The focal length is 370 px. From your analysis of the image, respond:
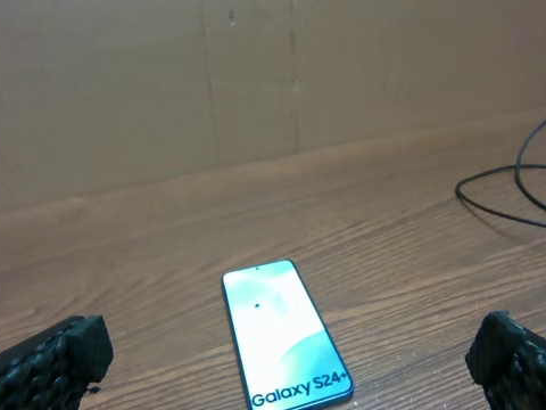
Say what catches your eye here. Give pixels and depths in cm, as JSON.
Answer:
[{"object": "phone", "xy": [280, 331], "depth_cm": 30.4}, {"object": "brown cardboard wall", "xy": [253, 80], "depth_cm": 59.9}]

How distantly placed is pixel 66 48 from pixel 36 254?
27.5 cm

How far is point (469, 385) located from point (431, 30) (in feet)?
2.06

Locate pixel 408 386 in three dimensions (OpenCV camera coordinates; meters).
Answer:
(0.098, 0.131, 0.263)

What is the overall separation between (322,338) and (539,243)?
10.94 inches

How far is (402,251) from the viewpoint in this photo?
1.310ft

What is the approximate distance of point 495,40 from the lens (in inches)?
28.88

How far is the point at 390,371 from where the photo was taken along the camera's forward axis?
274 mm

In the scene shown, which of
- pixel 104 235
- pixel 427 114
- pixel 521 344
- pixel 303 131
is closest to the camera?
pixel 521 344

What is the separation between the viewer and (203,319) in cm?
33.4

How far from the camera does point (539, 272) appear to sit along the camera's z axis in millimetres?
357

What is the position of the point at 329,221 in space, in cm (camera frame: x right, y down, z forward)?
(7.0, 2.1, 46.2)

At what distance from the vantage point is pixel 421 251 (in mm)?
397

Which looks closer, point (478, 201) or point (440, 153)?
point (478, 201)

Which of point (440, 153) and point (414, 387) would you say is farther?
point (440, 153)

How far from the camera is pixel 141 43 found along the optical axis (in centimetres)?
52.3

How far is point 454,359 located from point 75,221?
47.7cm

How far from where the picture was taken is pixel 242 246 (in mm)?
428
